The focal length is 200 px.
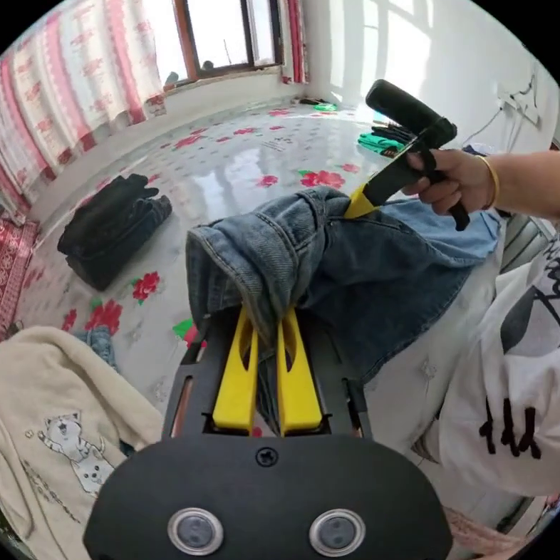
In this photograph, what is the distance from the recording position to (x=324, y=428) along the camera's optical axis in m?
0.056

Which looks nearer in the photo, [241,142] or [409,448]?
[409,448]

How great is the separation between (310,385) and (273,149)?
933 mm

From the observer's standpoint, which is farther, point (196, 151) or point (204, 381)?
point (196, 151)

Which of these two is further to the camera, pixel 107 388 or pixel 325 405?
pixel 107 388

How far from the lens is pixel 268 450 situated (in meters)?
0.044

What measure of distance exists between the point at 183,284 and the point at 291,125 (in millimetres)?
1170

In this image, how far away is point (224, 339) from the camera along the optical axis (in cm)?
8.8

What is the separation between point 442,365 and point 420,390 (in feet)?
0.219

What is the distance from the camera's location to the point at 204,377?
0.069 metres

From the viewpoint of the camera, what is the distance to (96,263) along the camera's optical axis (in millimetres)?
346

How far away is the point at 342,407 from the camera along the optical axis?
6.1 cm

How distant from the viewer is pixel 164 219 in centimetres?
54.2

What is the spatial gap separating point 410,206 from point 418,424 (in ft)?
1.720

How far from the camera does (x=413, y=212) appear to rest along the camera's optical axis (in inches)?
18.53

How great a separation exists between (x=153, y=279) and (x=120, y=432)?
13.15 inches

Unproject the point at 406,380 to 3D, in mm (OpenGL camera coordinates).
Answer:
(205, -155, -257)

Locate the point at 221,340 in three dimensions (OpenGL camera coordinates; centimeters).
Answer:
(-2.7, -2.8, -8.6)

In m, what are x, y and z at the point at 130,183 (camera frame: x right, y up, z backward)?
(-0.404, 0.278, -0.425)

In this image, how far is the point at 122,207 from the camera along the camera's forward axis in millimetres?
392

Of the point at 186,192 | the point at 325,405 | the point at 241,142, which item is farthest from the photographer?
the point at 241,142

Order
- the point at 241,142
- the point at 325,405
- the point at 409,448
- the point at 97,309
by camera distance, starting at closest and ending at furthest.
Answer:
the point at 325,405 < the point at 409,448 < the point at 97,309 < the point at 241,142

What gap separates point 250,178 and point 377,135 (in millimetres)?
649
